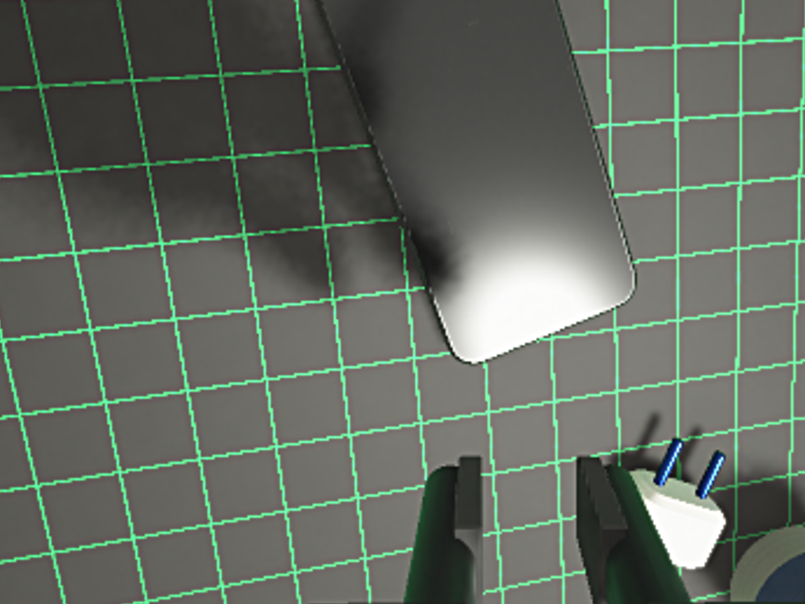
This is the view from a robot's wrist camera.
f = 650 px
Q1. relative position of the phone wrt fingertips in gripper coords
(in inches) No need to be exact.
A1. Left 1 inch, up 4 inches, forward 3 inches

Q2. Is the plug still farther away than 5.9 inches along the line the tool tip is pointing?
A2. No

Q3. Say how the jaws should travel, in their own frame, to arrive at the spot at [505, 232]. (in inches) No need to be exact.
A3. Left 0 inches, up 2 inches, forward 3 inches

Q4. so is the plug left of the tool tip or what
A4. No

